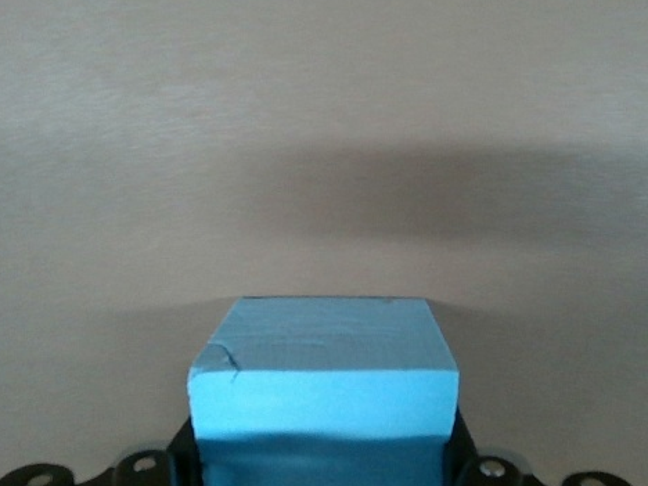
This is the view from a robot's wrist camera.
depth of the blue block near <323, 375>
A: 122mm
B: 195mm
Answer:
A
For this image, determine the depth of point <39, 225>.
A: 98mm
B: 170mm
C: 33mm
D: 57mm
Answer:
B
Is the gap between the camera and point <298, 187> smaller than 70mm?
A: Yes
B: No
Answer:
B
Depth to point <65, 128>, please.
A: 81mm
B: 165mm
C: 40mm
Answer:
B
